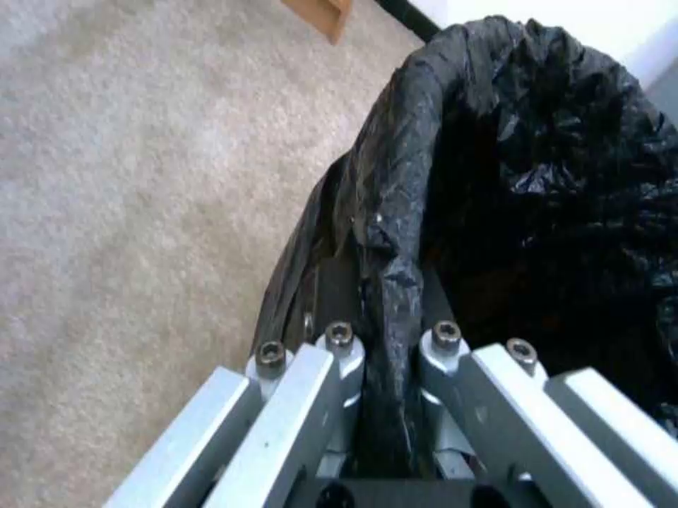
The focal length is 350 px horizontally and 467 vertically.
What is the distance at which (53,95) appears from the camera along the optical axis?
383 millimetres

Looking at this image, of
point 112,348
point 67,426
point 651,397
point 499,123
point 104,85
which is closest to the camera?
point 499,123

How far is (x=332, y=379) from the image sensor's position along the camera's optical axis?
8.1 cm

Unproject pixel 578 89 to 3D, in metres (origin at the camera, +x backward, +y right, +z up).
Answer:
(-0.164, 0.115, 0.059)

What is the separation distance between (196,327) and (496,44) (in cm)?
31.5

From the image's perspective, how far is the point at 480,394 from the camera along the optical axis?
74 mm

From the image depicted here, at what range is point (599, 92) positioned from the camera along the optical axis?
0.536ft

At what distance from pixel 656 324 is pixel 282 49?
2.046 feet

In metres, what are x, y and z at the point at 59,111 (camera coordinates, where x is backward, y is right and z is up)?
(-0.379, -0.310, 0.118)

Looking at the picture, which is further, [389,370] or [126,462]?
[126,462]

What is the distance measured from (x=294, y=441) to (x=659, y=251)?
0.231 m

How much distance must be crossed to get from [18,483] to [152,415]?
0.284 feet

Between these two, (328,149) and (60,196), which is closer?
(60,196)

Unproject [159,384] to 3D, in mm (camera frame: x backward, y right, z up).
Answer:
(-309, -162, -89)

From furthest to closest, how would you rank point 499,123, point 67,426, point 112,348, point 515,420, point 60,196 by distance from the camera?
point 60,196 → point 112,348 → point 67,426 → point 499,123 → point 515,420

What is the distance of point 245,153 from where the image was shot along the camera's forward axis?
1.597ft

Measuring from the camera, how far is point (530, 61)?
15.6 centimetres

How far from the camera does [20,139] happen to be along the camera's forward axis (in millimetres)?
344

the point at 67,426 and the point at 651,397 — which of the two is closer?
the point at 651,397

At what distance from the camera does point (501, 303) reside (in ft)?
0.789

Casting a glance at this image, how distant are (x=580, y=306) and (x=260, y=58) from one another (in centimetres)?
55.9

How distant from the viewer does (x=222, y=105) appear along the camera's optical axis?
0.506 m

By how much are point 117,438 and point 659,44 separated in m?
1.323
